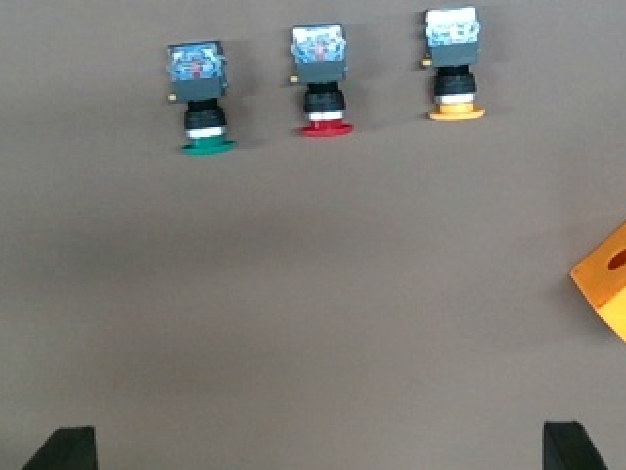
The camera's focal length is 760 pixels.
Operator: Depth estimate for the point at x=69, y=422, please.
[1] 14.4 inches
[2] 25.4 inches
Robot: 2
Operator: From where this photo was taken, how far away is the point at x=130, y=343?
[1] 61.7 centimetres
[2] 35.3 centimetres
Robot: 1
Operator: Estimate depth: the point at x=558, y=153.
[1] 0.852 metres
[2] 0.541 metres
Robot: 2
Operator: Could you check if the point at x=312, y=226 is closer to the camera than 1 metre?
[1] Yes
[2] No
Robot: 1
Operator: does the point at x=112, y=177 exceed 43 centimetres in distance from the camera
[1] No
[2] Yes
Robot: 2
